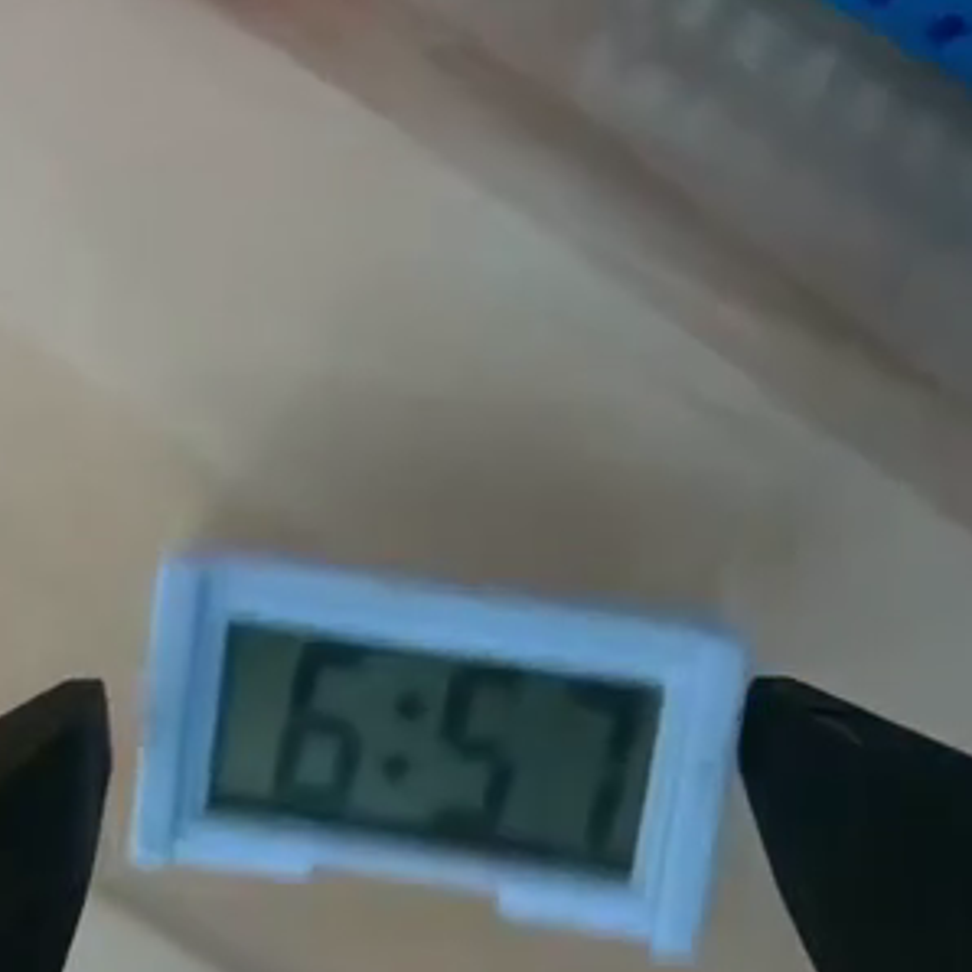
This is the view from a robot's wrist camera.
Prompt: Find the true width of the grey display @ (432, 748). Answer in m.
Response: The real width of the grey display @ (432, 748) is roughly 0.020 m.

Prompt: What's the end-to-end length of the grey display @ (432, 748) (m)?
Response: Judging from the image, the grey display @ (432, 748) is about 0.045 m long.

